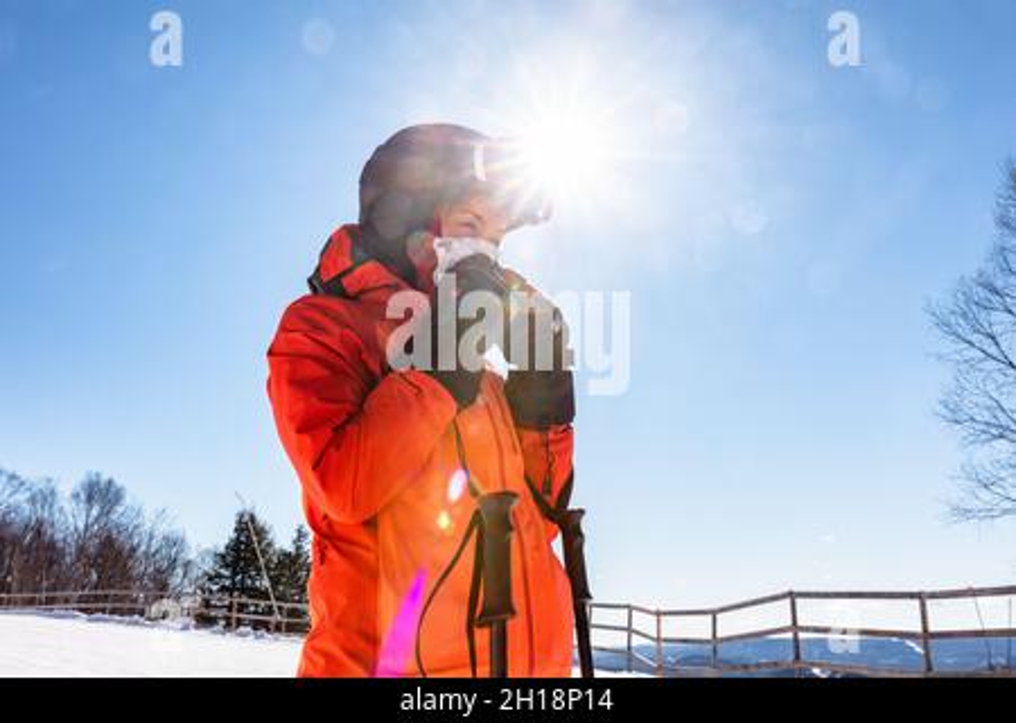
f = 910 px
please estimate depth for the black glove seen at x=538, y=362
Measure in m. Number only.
1.50
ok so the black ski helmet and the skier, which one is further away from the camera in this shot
black ski helmet
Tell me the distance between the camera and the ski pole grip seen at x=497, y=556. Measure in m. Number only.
1.12
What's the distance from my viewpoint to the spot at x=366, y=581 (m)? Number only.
1.26
